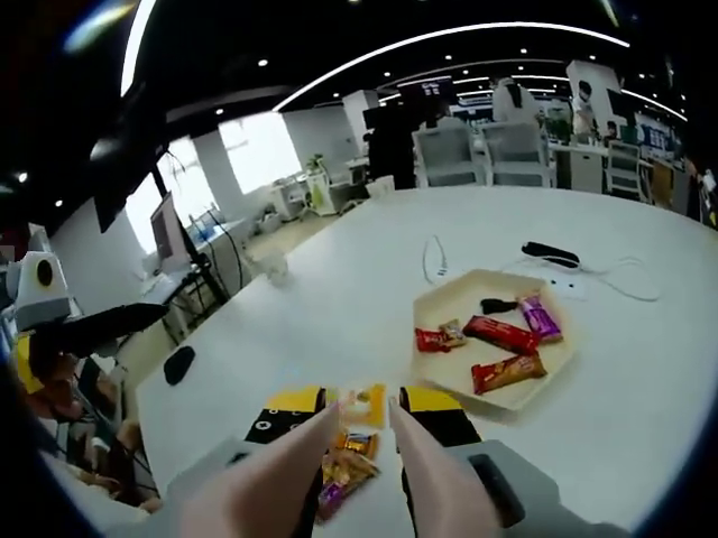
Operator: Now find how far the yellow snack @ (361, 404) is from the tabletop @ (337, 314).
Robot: 18.6 centimeters.
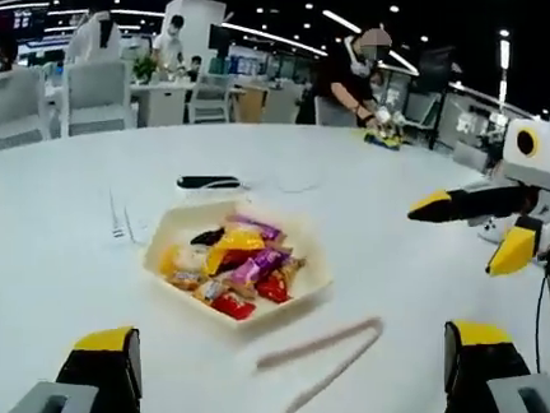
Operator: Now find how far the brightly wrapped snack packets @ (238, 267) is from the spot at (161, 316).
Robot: 10.6 centimeters.
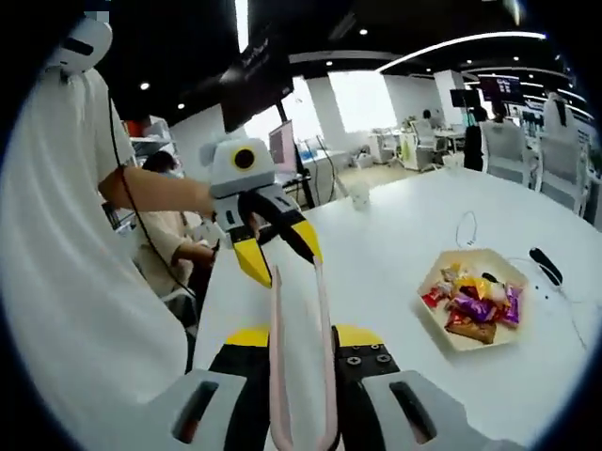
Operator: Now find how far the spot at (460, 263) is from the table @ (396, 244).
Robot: 15.6 centimeters.
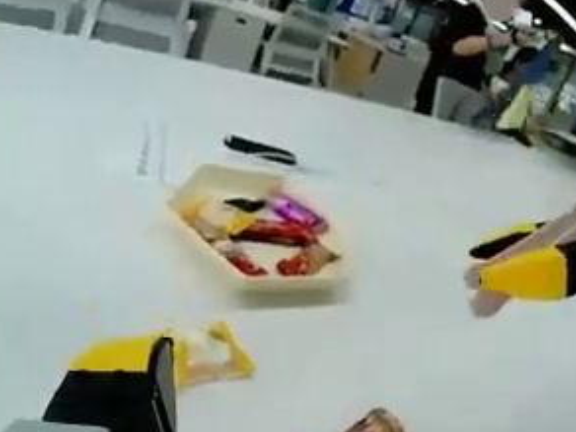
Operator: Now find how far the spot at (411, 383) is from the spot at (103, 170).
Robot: 39.0 centimeters.
